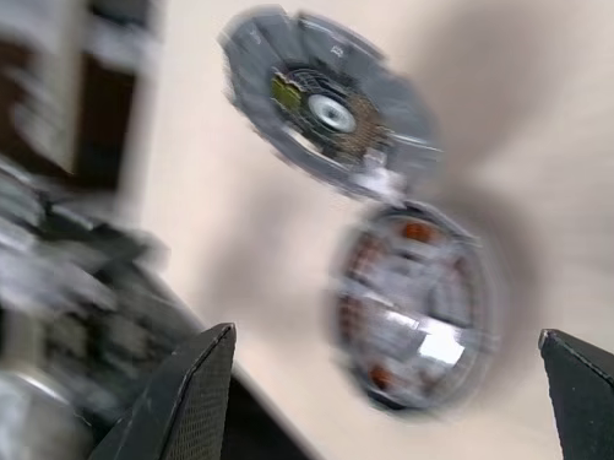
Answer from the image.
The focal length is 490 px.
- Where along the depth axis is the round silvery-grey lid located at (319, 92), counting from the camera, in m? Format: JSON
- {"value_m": 0.155}
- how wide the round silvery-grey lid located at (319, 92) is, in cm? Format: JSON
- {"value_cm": 7.8}
